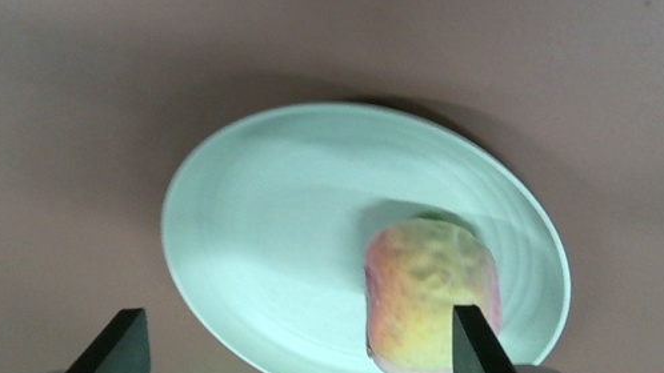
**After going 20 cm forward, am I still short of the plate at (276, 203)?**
No.

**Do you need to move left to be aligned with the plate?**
Yes.

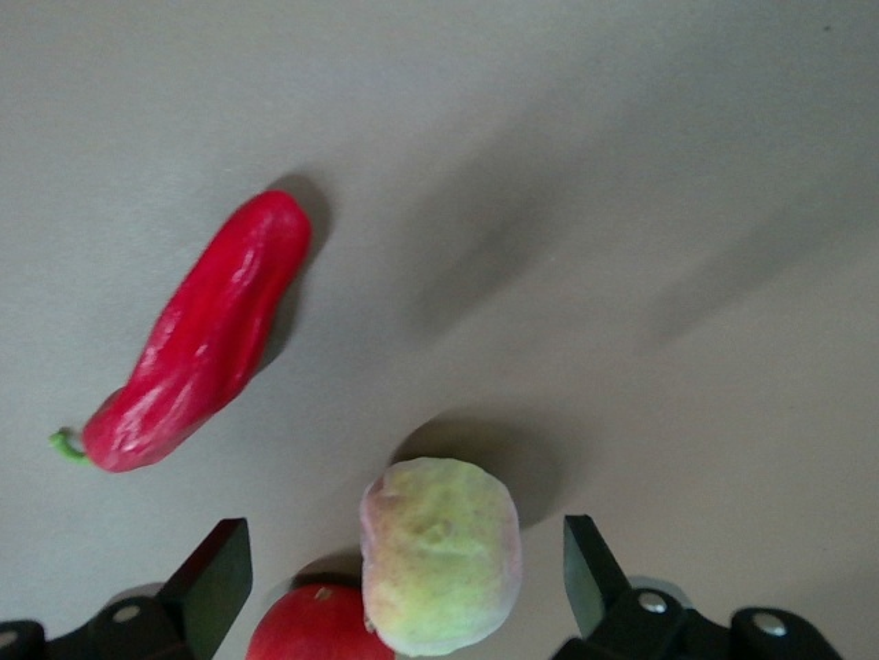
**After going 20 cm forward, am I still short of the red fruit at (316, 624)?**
No.

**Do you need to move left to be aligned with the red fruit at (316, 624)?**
Yes.

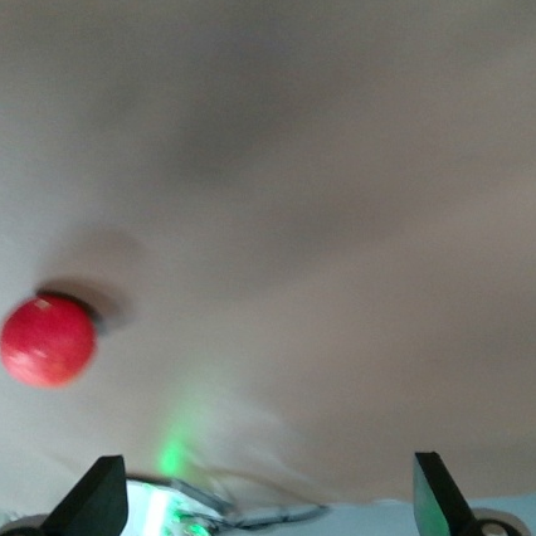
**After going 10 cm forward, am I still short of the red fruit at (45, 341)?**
Yes.

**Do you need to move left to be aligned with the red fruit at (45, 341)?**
Yes.

